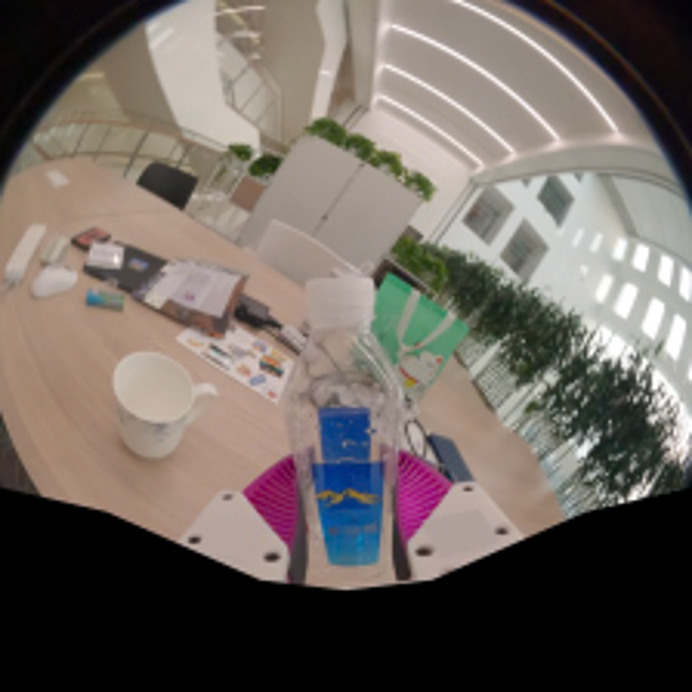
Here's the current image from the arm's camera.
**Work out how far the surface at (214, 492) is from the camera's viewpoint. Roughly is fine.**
0.24 m

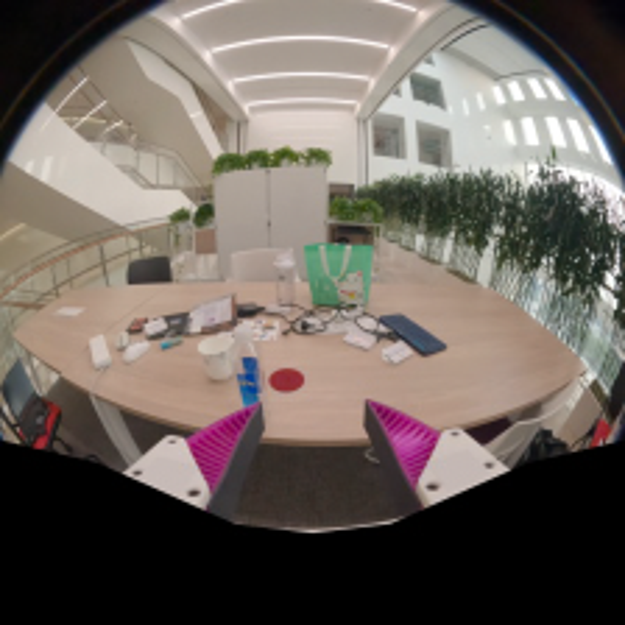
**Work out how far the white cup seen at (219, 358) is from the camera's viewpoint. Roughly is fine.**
0.55 m

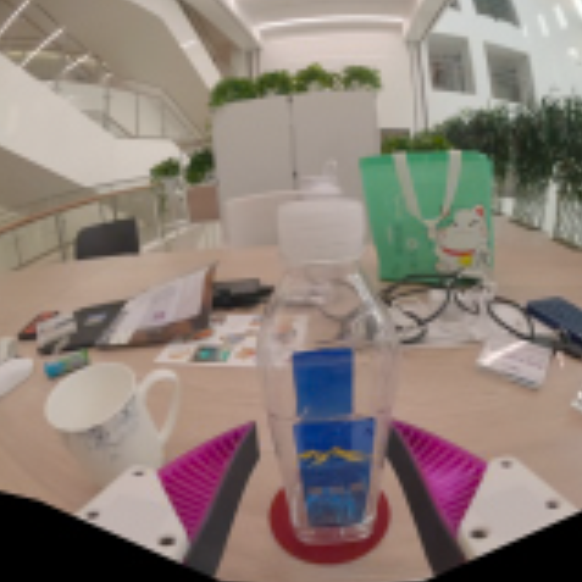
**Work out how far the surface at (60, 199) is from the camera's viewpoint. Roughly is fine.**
3.64 m

